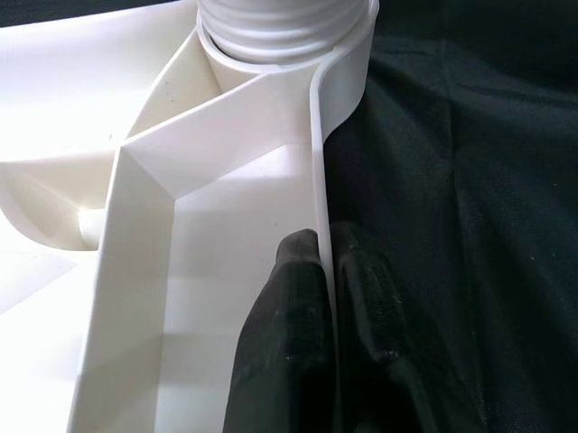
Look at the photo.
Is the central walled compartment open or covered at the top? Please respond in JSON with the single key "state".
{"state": "open"}

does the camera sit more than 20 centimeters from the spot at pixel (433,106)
Nope.

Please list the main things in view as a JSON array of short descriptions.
["white plastic part with walled compartments", "white ridged cylinder", "black gripper fingers", "black cloth"]

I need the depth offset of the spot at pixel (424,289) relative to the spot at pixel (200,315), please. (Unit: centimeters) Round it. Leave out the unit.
-2

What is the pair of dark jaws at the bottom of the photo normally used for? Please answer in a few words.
Gripping and holding objects

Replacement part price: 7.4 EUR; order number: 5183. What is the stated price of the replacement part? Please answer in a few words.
7.4 EUR

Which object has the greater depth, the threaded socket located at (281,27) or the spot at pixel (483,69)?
spot at pixel (483,69)

